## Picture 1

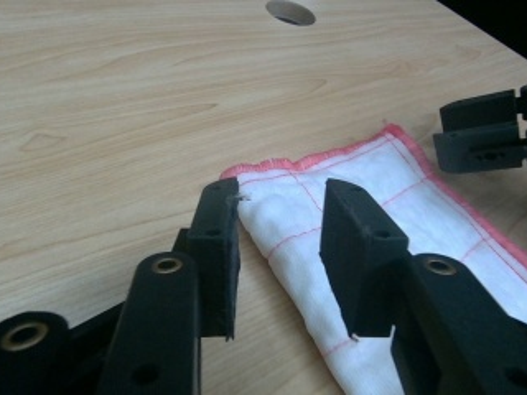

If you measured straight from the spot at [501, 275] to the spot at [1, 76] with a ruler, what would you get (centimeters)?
Approximately 29.7 cm.
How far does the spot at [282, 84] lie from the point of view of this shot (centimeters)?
Approximately 26.0 cm.
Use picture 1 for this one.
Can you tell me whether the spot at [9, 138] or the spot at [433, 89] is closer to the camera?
The spot at [9, 138].
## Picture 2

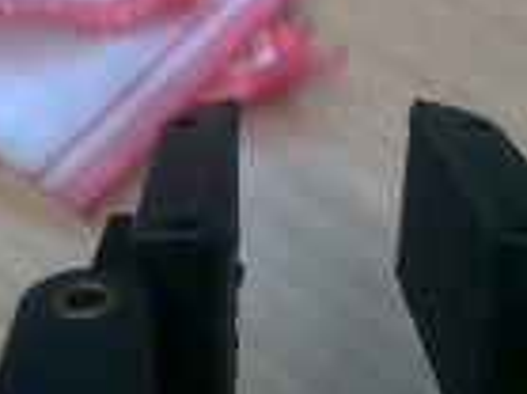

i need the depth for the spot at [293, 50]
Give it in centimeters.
Approximately 16.5 cm.
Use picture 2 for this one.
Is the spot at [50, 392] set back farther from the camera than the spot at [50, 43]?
No.
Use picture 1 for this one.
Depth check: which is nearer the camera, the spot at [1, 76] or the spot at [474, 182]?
The spot at [1, 76].
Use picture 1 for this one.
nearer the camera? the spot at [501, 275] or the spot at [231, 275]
The spot at [231, 275].
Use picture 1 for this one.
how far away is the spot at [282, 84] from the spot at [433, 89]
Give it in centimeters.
Approximately 14.3 cm.
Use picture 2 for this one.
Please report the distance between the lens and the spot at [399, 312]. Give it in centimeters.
Approximately 15.2 cm.
